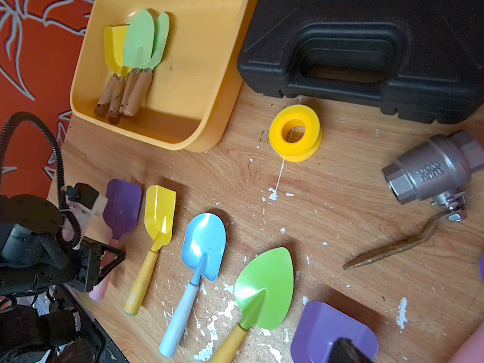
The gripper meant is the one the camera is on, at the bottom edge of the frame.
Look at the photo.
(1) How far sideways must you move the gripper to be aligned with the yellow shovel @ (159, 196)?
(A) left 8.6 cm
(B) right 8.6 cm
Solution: A
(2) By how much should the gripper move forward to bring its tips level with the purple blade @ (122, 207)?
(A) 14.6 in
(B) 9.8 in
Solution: A
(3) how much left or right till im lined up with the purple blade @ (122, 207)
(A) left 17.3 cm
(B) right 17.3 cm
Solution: A
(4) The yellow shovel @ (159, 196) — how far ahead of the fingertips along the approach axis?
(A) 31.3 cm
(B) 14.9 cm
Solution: A
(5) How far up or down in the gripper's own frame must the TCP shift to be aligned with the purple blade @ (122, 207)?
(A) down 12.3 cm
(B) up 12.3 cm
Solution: A
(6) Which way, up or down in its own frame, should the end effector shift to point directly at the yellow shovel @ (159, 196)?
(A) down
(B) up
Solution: A
